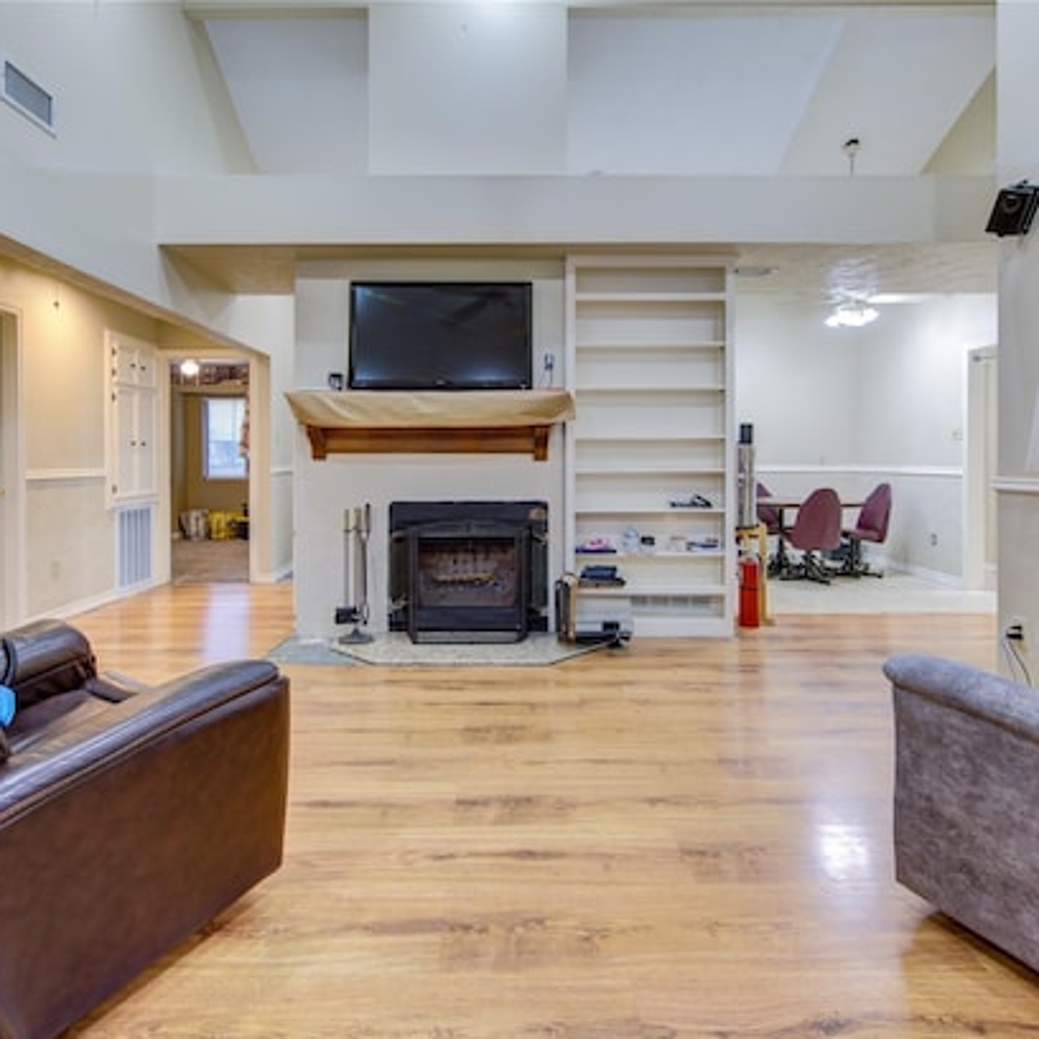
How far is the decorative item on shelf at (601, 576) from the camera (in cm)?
470.3
